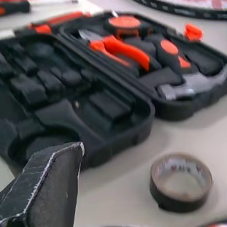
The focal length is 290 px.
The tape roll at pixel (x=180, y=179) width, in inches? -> Around 1.9 in across.
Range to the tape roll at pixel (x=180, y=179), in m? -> Maybe 0.240 m.
